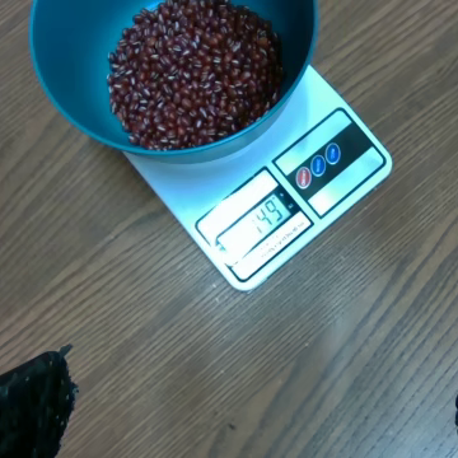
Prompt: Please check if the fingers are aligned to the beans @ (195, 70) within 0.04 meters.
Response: no

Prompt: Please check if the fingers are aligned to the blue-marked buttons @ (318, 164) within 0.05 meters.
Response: yes

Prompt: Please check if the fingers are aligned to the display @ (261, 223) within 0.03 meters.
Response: no

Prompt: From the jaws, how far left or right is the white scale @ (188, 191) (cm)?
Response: Should be 6.1 centimeters to the left.

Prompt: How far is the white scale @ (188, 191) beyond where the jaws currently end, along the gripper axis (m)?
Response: The white scale @ (188, 191): 0.210 meters.

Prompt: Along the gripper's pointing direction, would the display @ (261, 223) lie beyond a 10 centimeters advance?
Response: yes

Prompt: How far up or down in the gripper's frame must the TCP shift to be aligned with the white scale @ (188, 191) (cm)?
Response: It's 3.4 centimeters down in the gripper's frame.

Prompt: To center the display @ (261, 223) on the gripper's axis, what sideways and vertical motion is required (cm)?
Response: It's 0.8 centimeters to the left and 5.5 centimeters down in the gripper's frame.

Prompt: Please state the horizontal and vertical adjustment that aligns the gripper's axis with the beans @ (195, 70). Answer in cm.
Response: In the gripper's frame, pointing the fingers straight at the beans @ (195, 70) calls for a shift of 5.2 centimeters to the left and 4.7 centimeters up.

